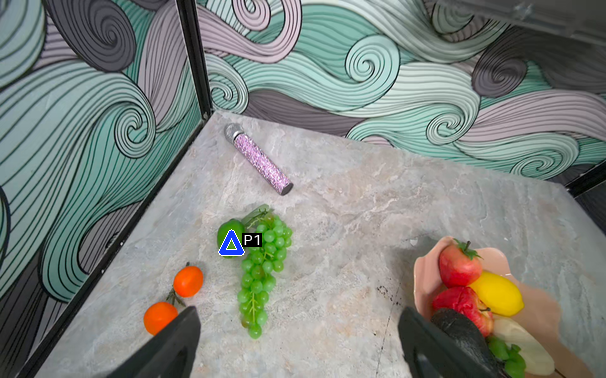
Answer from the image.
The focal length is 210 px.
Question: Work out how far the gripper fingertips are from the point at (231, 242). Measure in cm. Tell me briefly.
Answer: 28.6 centimeters away.

